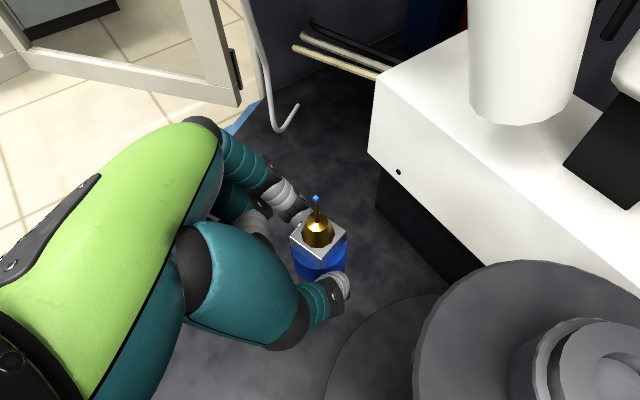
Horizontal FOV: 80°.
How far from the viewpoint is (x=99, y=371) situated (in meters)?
0.067

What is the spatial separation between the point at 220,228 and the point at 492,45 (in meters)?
0.190

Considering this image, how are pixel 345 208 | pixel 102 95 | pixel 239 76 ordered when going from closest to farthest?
pixel 345 208
pixel 239 76
pixel 102 95

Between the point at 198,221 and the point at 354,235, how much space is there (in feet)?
1.579

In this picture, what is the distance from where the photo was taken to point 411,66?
16.24 inches

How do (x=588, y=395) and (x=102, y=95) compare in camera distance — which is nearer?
(x=588, y=395)

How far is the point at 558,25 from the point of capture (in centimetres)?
19.2

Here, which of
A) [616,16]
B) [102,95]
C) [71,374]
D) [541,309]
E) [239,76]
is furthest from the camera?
[102,95]

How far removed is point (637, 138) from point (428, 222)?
0.245 meters

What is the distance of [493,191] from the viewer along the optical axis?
0.347m

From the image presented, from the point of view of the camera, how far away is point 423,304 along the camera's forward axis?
0.455 meters

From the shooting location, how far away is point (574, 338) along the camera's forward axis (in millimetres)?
175

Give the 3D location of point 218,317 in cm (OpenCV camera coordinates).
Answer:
(-2.7, 3.1, 10.0)

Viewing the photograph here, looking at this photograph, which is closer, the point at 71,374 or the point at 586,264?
the point at 71,374

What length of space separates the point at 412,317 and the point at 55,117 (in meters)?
2.436

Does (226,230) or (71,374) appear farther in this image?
(226,230)

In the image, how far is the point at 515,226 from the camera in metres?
0.346

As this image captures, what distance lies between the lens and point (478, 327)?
0.225 metres

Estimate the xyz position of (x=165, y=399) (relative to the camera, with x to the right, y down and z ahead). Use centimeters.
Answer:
(-18.6, 24.1, 45.9)

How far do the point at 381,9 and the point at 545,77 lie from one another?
0.654 m

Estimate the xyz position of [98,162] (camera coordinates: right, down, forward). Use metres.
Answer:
(-1.149, -0.194, 1.975)

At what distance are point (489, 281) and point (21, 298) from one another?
0.237m

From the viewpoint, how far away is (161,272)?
8.4cm
